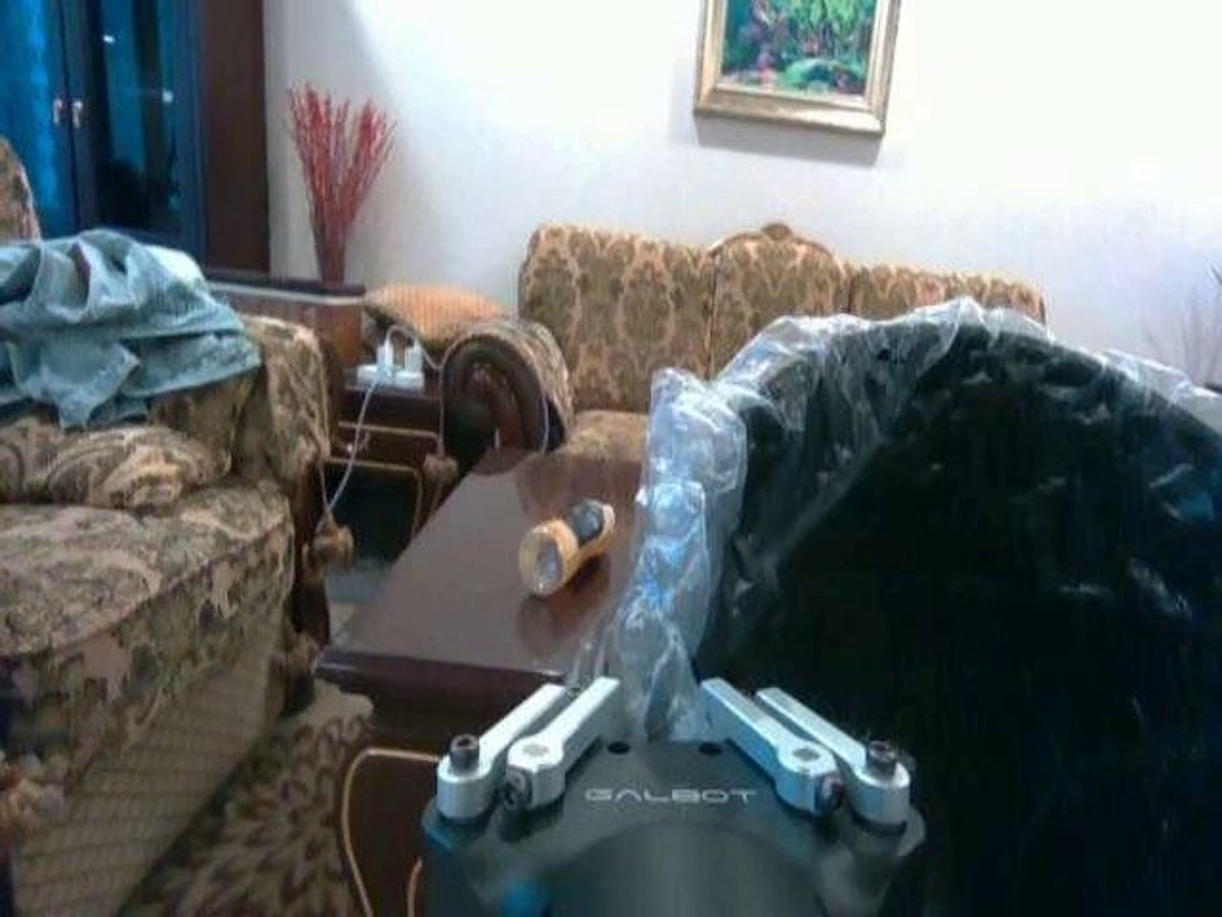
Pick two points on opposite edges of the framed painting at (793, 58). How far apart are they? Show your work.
Real span ≈ 78.0 cm
Endpoints: (702, 49), (890, 68)
Span in pixels = √((890 − 702)² + (68 − 49)²) = 189 px
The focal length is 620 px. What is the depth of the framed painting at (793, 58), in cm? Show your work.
Depth = focal length × real span / span in pixels = 620 × 78.0 / 189 = 255.9 cm
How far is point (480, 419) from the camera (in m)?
1.875
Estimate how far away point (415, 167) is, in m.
2.635
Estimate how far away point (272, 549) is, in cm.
113.4
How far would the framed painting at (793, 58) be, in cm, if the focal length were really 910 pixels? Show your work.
Depth = focal length × real span / span in pixels = 910 × 78.0 / 189 = 375.6 cm
